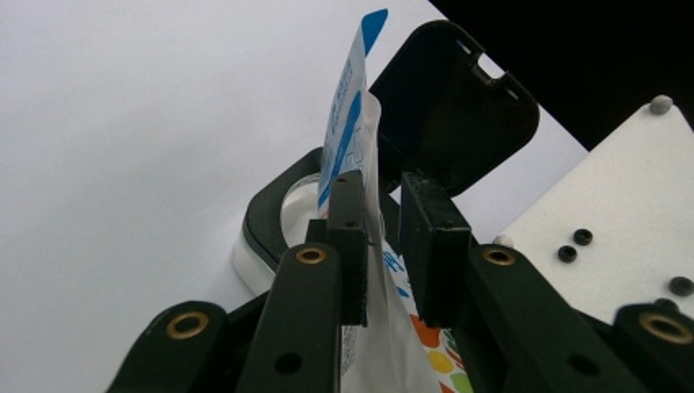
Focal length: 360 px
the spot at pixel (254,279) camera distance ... 0.21 m
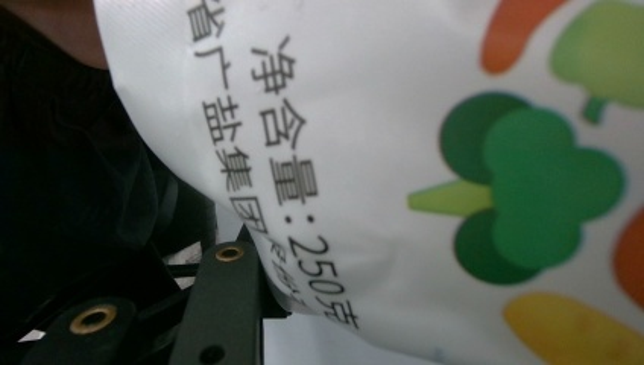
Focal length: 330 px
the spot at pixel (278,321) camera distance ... 0.21 m
